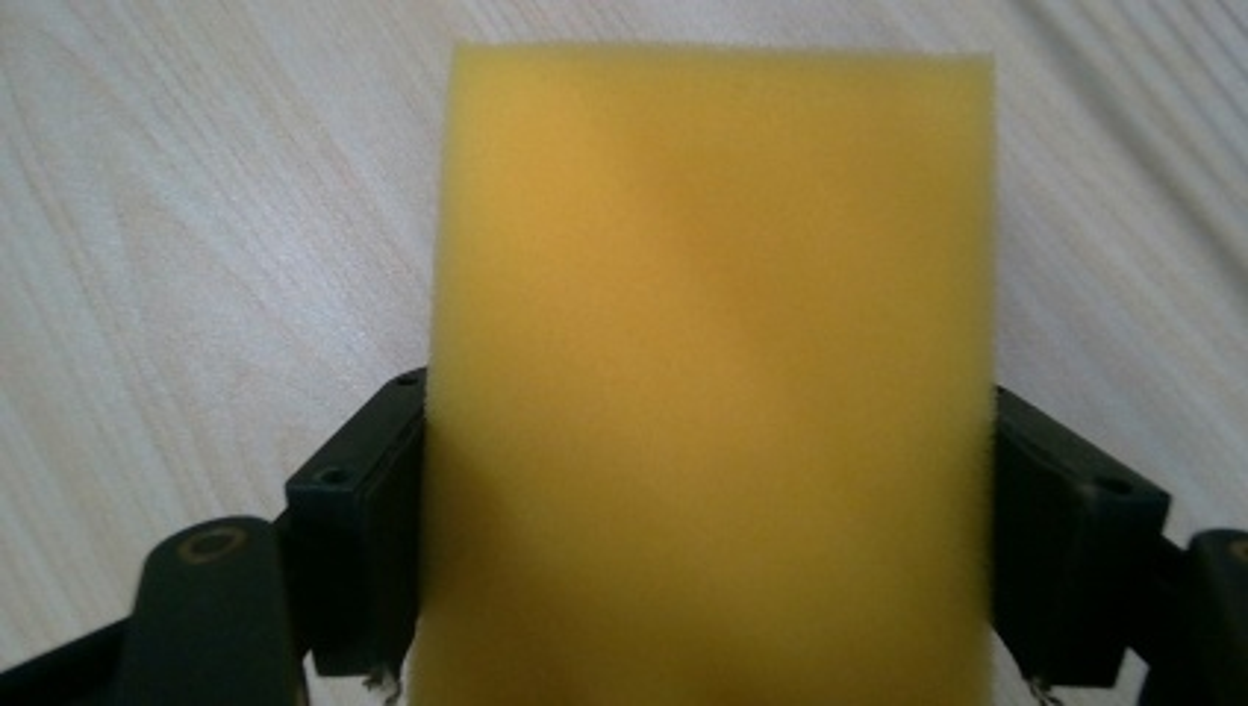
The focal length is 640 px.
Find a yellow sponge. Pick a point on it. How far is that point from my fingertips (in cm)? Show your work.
Where the fingertips would meet: at (673, 390), depth ≈ 11.2 cm
Yellow sponge: at (713, 383), depth ≈ 7.6 cm
Forward = object depth − fingertip depth = 7.6 − 11.2 = -3.6 cm
Right of the fingertips ≈ 0.2 cm
Down from the fingertips ≈ -0.3 cm
Total distance = √(forward² + right² + down²) = √((-3.6)² + 0.2² + (-0.3)²) = 3.6 cm
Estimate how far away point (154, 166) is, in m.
0.116
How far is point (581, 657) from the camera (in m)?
0.076
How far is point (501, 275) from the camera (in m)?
0.077
